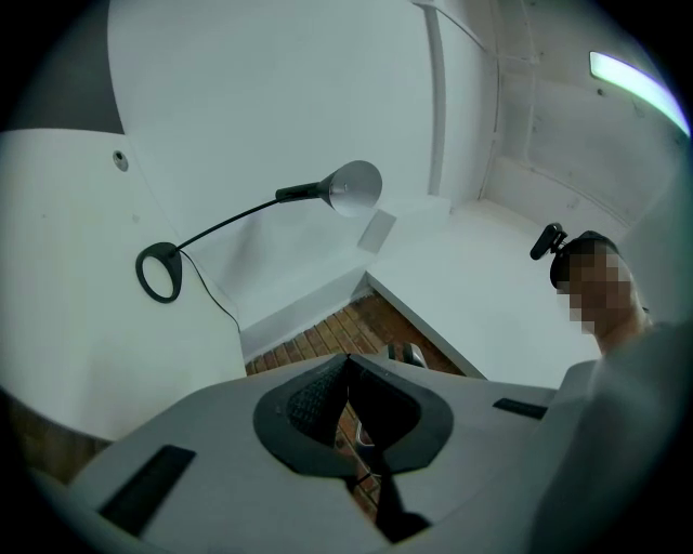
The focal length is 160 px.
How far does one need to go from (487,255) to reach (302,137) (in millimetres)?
1016

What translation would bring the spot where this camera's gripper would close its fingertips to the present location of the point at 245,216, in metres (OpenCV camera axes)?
(-0.347, -0.250, 0.374)

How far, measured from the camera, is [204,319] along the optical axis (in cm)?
37.4

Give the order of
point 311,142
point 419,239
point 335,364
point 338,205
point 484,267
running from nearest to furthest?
point 335,364 → point 338,205 → point 311,142 → point 484,267 → point 419,239

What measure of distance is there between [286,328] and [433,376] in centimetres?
71.3

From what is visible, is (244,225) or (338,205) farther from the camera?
(244,225)

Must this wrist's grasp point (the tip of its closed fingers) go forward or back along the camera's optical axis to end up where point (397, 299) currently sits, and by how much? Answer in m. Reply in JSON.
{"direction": "forward", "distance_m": 0.529}

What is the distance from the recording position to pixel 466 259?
0.724 meters

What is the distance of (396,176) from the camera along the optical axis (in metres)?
0.730

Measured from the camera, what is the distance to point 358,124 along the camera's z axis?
49.1cm

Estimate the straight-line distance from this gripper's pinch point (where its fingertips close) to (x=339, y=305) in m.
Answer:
0.688

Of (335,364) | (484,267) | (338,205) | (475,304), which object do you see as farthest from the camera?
(484,267)

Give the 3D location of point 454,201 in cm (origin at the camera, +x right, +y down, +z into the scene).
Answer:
(83.2, -56.1, 105.1)

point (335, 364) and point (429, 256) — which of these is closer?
point (335, 364)

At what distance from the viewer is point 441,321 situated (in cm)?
52.8

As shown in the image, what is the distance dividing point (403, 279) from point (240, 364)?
0.702 meters

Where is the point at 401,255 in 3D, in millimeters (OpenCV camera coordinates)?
(285, -97, 804)

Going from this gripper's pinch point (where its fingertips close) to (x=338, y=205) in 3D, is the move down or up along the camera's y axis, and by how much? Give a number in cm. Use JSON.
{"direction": "up", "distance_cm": 21.3}

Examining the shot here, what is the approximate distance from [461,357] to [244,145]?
94.9cm

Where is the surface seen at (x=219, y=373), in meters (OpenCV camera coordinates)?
(-0.319, 0.251, 0.312)

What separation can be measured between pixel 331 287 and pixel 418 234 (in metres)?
0.566

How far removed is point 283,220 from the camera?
56.7 centimetres

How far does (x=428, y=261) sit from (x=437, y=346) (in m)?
0.406

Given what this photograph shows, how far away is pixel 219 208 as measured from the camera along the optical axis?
1.381 ft

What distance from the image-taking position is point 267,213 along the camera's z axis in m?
0.522

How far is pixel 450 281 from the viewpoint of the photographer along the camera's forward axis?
0.643 m

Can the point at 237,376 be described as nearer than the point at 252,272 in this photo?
Yes
